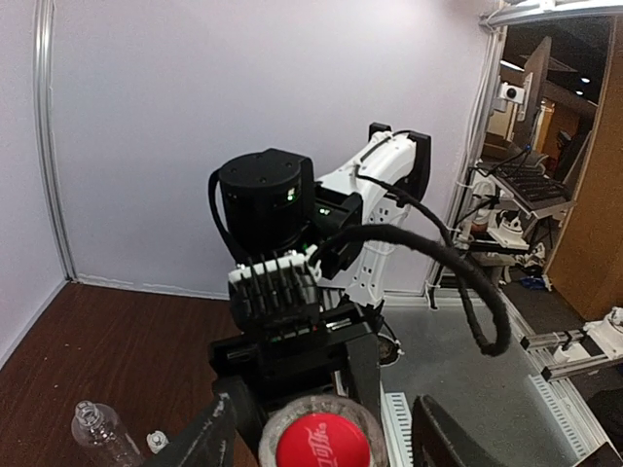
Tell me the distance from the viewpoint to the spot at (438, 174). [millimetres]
718mm
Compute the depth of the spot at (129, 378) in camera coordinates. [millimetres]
507mm
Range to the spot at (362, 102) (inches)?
25.1in
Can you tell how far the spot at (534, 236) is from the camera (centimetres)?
295.5cm
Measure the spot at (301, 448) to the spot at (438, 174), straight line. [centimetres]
72.8cm
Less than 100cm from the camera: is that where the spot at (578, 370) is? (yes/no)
yes
